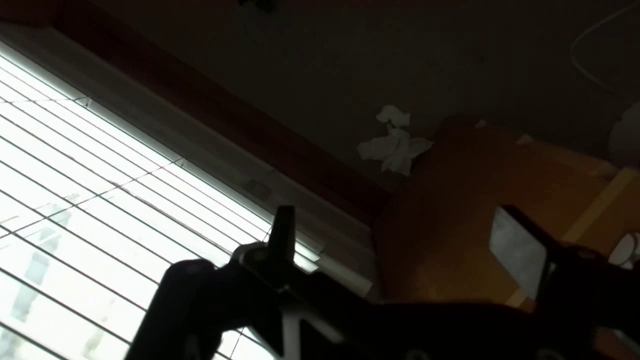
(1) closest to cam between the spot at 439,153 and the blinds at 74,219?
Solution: the blinds at 74,219
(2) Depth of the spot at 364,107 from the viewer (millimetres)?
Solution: 1319 millimetres
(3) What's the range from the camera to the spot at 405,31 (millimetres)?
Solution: 1232 millimetres
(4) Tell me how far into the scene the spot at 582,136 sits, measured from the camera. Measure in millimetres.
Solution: 1281 millimetres
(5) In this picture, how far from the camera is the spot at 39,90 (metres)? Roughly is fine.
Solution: 0.70 metres
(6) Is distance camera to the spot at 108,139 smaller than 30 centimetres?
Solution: no
